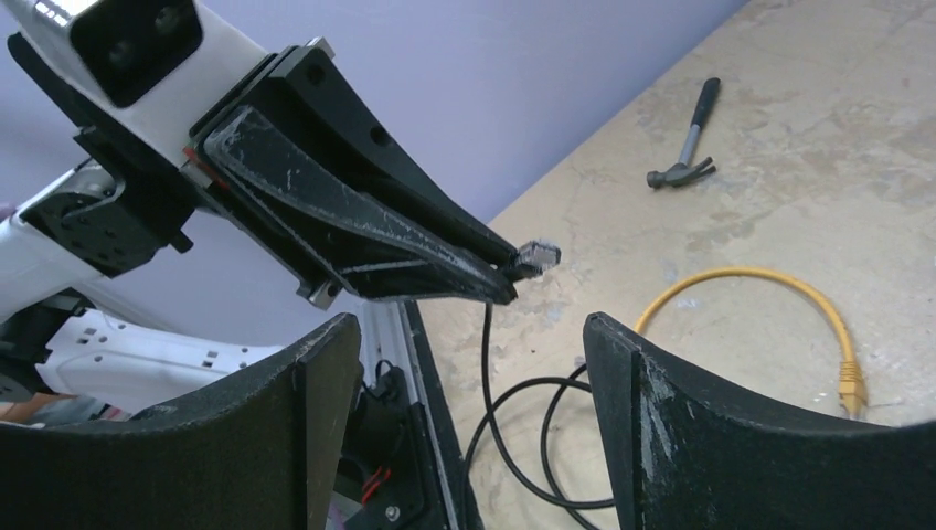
Treating the picture as a map oriented with north at the top, which is further south: the hammer at pixel [683, 173] or the yellow plug at pixel [852, 391]?
A) the yellow plug
B) the hammer
-> A
Which of the hammer at pixel [683, 173] or the yellow plug at pixel [852, 391] has the larger y coordinate if y increases downward in the image?
A) the hammer
B) the yellow plug
-> B
Is the yellow plug at pixel [852, 391] lost if only the left half of the frame is kept?
A) no
B) yes
-> B
If image x increased to the left instead, would the x of the hammer at pixel [683, 173] minus the x of the yellow plug at pixel [852, 391] be positive or negative?
A) positive
B) negative
-> A
As the camera sees it, are both 'the gripper isn't left of the hammer at pixel [683, 173]' and 'the hammer at pixel [683, 173] isn't right of the gripper' true?
A) yes
B) no
-> B
